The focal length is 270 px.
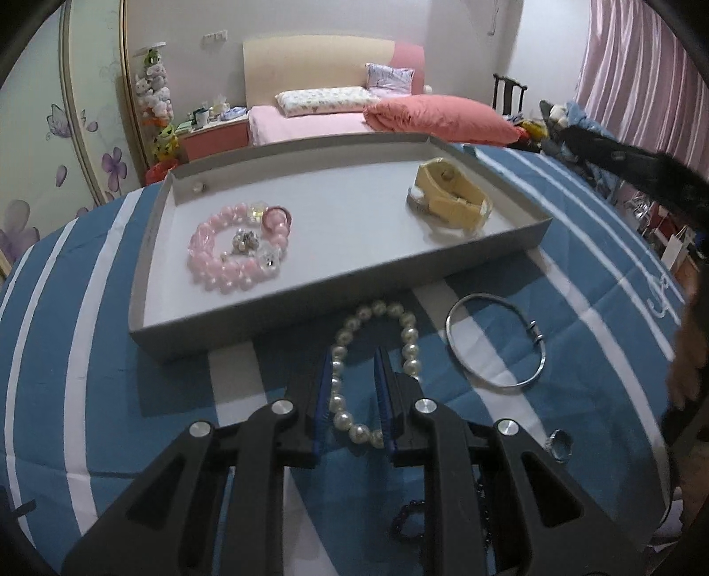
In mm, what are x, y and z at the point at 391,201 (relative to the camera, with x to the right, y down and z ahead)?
(35, -82, 243)

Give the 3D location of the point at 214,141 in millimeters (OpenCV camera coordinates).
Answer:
(-907, -962, 1415)

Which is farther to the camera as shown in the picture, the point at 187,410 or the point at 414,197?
the point at 414,197

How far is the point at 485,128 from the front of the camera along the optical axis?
1043 millimetres

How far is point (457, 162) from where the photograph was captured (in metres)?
0.291

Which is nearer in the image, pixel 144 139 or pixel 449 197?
pixel 449 197

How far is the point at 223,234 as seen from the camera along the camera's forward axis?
0.194 metres

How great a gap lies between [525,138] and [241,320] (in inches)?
97.54

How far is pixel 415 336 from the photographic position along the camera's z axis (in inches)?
5.76

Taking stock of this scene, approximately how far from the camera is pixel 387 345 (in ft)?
0.485

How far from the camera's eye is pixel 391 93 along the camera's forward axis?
1666mm

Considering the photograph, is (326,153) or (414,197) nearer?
(414,197)

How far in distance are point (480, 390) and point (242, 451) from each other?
124 mm

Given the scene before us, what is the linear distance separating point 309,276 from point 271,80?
6.687 feet

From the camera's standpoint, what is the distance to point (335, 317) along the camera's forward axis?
158 millimetres

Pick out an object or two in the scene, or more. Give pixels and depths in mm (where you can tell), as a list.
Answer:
- silver bangle [496, 341]
- small stud [197, 188]: 238 mm
- yellow watch [452, 200]: 199 mm
- white pearl bracelet [377, 350]
- grey tray [337, 284]: 136 mm
- small ring [559, 443]

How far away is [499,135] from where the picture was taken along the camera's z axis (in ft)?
3.550

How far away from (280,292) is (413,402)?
0.077 meters
